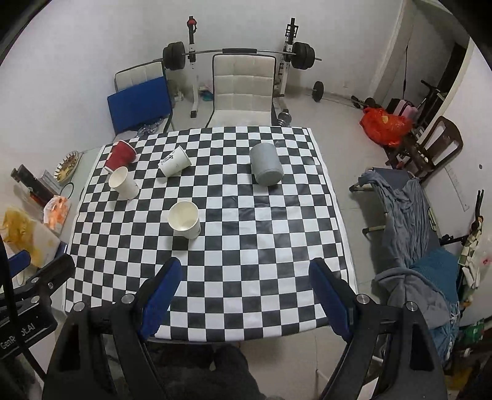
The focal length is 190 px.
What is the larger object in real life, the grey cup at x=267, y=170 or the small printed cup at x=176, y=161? grey cup
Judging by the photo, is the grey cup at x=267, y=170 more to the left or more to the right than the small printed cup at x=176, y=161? right
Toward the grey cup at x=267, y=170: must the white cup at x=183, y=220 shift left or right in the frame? right
